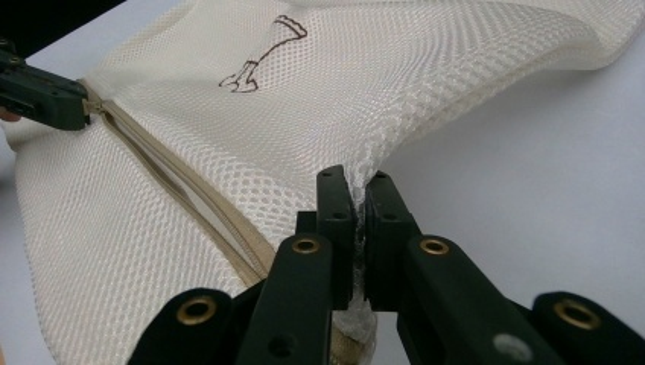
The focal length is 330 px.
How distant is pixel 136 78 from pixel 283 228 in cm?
26.9

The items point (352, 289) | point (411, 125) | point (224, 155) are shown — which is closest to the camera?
point (352, 289)

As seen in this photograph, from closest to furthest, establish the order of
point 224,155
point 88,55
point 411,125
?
point 411,125, point 224,155, point 88,55

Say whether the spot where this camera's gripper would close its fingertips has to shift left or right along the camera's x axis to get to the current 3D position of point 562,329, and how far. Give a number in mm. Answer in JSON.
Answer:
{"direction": "right", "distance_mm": 30}

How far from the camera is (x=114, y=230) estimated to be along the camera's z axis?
6.37 inches

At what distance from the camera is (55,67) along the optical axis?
373 mm

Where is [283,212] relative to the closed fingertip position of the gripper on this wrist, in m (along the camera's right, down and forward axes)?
(-0.022, 0.004, 0.004)

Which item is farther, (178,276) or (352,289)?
(178,276)

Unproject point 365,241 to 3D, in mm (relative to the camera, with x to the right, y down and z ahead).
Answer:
(11, 15, 87)

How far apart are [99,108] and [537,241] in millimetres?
260

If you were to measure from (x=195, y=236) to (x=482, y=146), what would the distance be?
0.15 meters

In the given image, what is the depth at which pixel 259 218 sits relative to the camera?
4.58 inches

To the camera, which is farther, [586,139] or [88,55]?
[88,55]

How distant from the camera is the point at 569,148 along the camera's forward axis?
17.1 centimetres

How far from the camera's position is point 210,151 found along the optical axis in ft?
0.54

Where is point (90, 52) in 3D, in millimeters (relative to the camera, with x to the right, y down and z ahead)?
(-266, -149, 378)

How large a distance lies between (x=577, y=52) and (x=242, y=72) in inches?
8.32

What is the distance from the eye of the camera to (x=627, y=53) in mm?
199

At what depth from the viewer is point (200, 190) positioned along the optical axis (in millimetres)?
148

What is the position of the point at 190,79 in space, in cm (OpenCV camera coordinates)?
(-10.8, -8.4, 27.2)

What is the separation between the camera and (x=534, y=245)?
0.15 m

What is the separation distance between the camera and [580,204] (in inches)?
6.06

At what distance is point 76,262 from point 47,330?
3.3 cm

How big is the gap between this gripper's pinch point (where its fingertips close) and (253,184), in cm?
4.1

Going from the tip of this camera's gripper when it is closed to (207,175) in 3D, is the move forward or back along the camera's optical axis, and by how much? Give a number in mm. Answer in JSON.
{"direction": "forward", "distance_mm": 37}

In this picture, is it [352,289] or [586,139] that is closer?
[352,289]

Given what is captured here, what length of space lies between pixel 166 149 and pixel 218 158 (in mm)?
39
